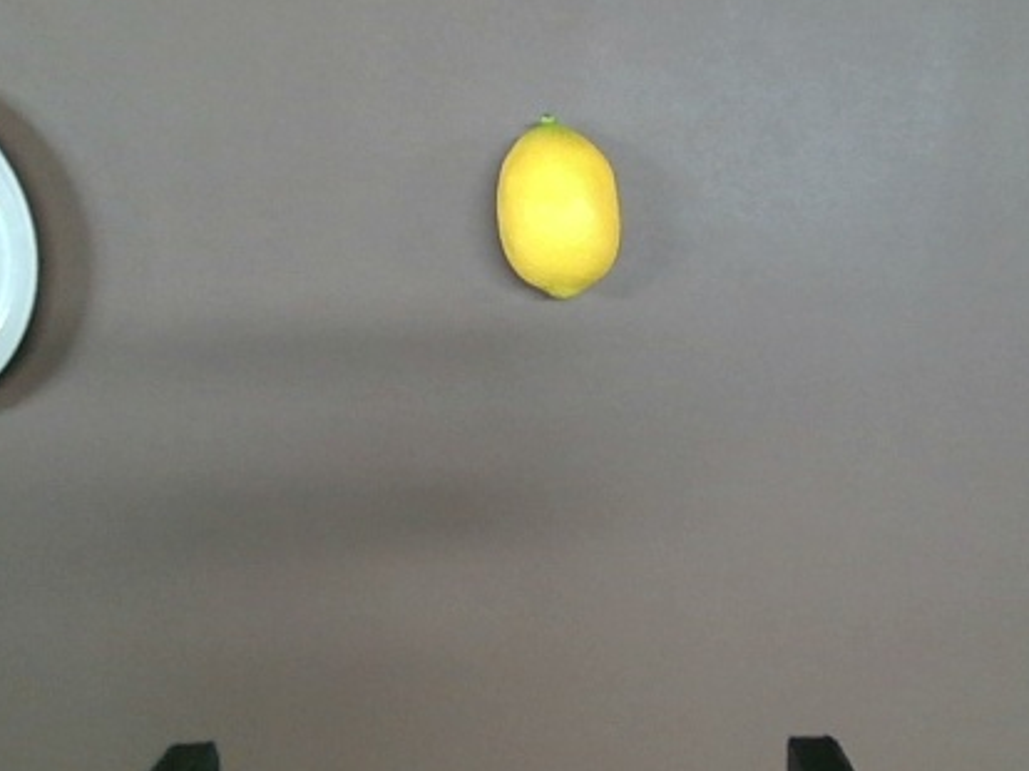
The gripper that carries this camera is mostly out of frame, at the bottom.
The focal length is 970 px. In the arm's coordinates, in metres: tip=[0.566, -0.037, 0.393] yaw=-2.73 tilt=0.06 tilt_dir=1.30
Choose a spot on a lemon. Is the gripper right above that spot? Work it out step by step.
Lemon: at (555, 180)
Going straight down, the gripper lands at: (570, 395)
Error right in the image ≈ -0.005 m
Error up in the image ≈ 0.117 m
Image right, in the arm's axes = (cos(yaw), sin(yaw)) = (cos(-2.73), sin(-2.73)) = (-0.916, -0.400)
Image up, in the arm's axes = (-sin(yaw), cos(yaw)) = (0.400, -0.916)
Move = error right × image right + error up × image up = -0.005 × (-0.916, -0.400) + 0.117 × (0.400, -0.916) = (0.051, -0.105) m
Target = tip + move = (0.566, -0.037) + (0.051, -0.105) = (0.617, -0.142) m
Length of the move = √(0.051² + (-0.105)²) = 0.117 m
Lined up (within 0.02 m)? 0.117 ≥ 0.02, so no
